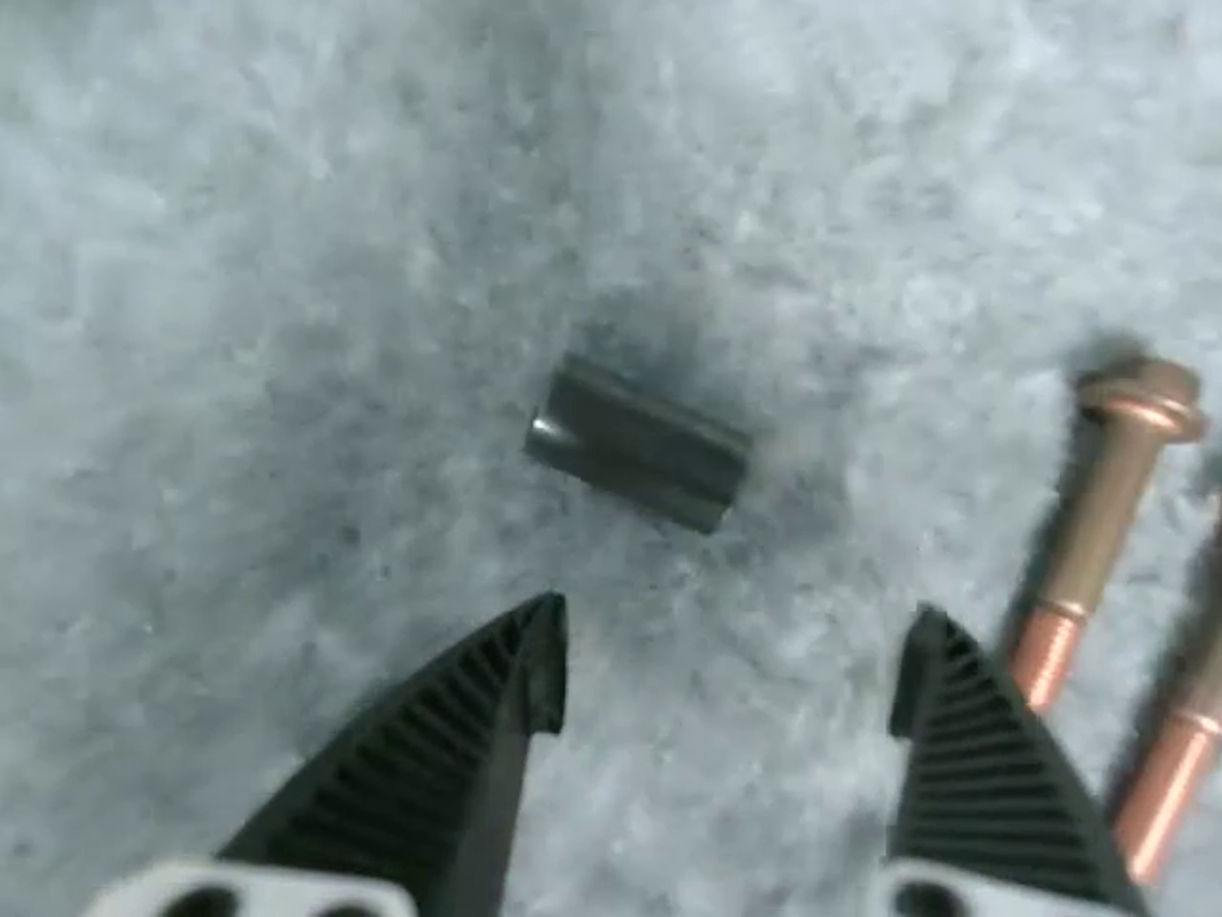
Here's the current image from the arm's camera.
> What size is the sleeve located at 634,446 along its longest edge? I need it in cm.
Looks like 3 cm.
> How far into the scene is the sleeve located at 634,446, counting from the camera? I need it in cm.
The sleeve located at 634,446 sits about 14 cm away.
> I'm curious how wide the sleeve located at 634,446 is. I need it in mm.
roughly 17 mm
